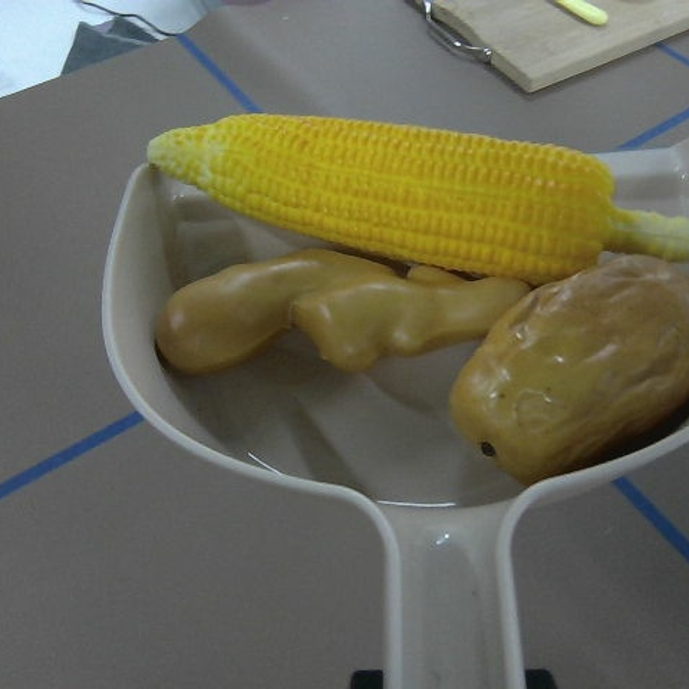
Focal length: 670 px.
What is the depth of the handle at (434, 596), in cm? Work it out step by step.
Physical size: about 2.6 cm
Edge pixels: (388, 598), (514, 594)
Size in the image = sqrt((514 - 388)^2 + (598 - 594)^2) = 126 px
Distance = focal length * physical size / size in the image = 670 * 2.6 / 126 = 13.8 cm
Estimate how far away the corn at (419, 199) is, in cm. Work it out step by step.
Physical size: about 4.7 cm
Edge pixels: (410, 261), (430, 128)
Size in the image = sqrt((430 - 410)^2 + (261 - 128)^2) = 134 px
Distance = focal length * physical size / size in the image = 670 * 4.7 / 134 = 23.5 cm
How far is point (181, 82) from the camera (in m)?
0.606
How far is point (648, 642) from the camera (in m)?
0.341
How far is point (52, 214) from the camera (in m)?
0.510
